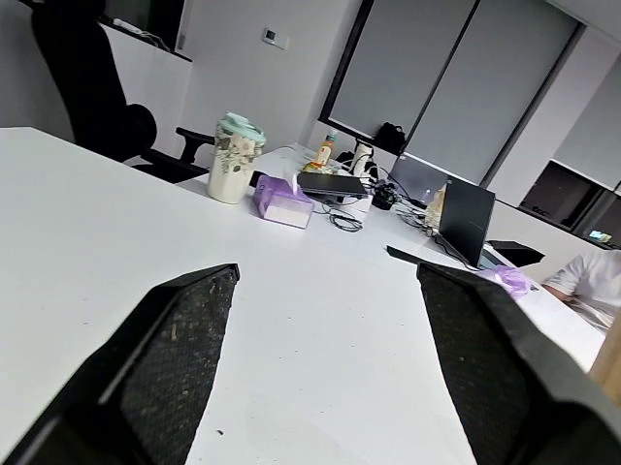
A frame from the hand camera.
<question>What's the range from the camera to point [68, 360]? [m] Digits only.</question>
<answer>0.201</answer>
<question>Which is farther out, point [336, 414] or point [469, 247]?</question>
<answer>point [469, 247]</answer>
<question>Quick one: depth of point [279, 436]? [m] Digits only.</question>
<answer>0.215</answer>
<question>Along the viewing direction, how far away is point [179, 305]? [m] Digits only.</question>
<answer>0.066</answer>
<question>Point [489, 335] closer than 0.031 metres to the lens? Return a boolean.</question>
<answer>False</answer>
